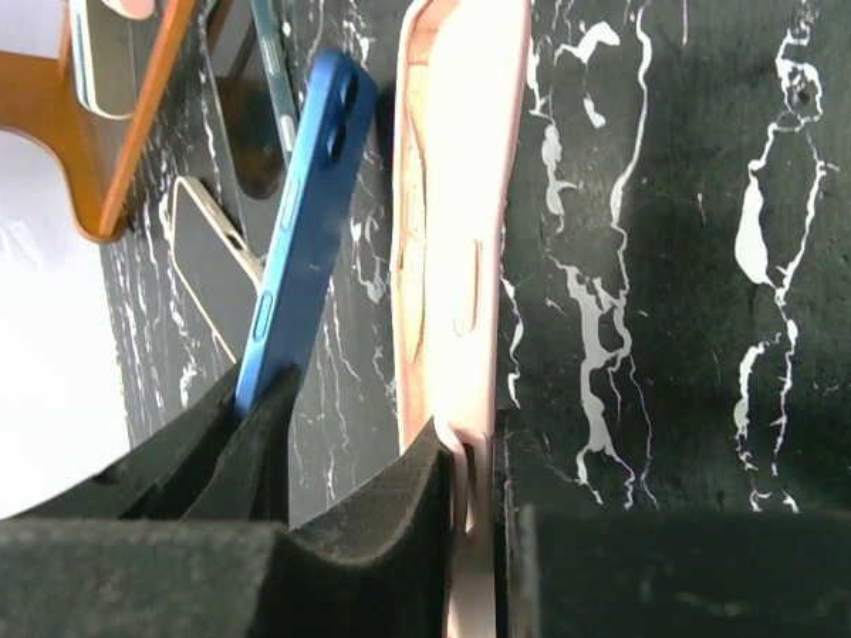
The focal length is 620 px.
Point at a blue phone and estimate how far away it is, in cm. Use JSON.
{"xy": [343, 91], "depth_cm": 23.4}
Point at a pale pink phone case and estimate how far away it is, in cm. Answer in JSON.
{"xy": [465, 39], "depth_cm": 12.4}
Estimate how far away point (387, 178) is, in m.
0.268
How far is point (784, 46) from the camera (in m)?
0.146
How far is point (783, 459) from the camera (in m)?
0.162
